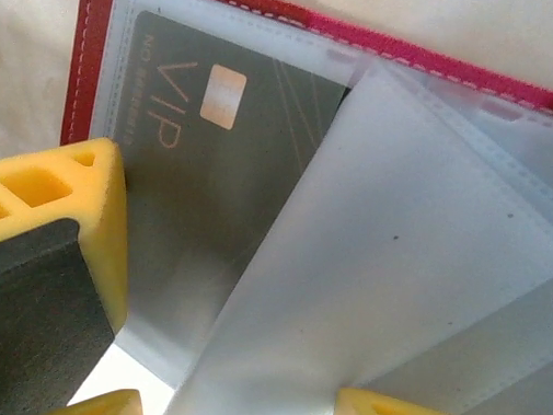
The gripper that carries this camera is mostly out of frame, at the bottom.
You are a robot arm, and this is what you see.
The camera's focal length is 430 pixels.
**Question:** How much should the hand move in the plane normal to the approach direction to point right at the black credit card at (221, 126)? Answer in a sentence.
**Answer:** The alignment correction needed for the black credit card at (221, 126) in the tool frame is 0.3 cm to the left and 5.6 cm up.

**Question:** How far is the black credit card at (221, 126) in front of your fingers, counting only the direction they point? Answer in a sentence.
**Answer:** In the pointing direction, the distance still to close between the jaws and the black credit card at (221, 126) is 2.5 cm.

